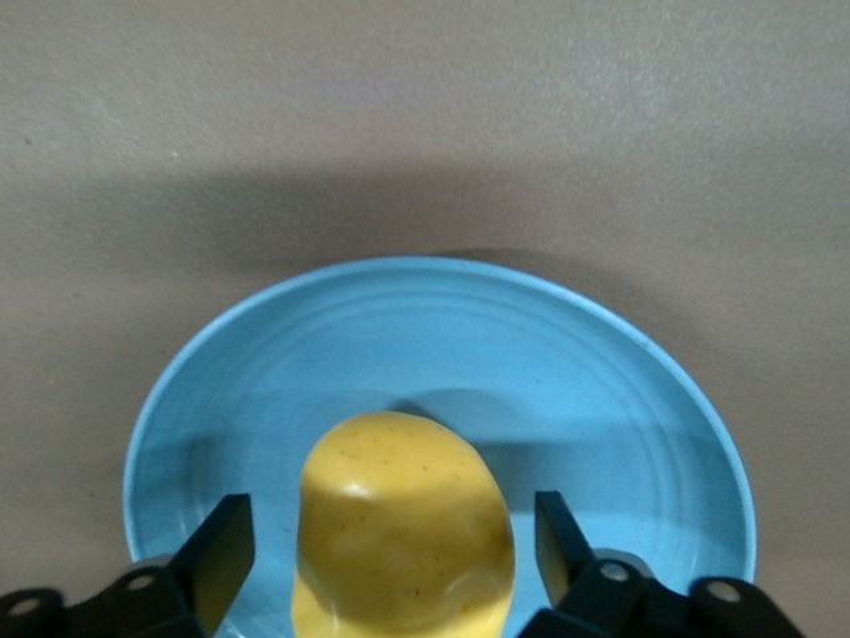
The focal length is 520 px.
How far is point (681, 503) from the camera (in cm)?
17.2
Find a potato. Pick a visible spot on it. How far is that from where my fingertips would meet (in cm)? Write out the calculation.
Where the fingertips would meet: pixel (394, 508), depth ≈ 16.4 cm
Potato: pixel (403, 525), depth ≈ 14.4 cm
Forward = object depth - fingertip depth = 14.4 - 16.4 = -2.0 cm
Right of the fingertips ≈ 0.4 cm
Down from the fingertips ≈ -0.2 cm
Straight-line distance = sqrt(forward^2 + right^2 + down^2) = sqrt((-2.0)^2 + 0.4^2 + (-0.2)^2) = 2.0 cm
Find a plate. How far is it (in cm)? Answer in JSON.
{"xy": [598, 386], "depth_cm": 16.7}
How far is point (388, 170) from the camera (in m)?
0.165
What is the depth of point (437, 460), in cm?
15.1
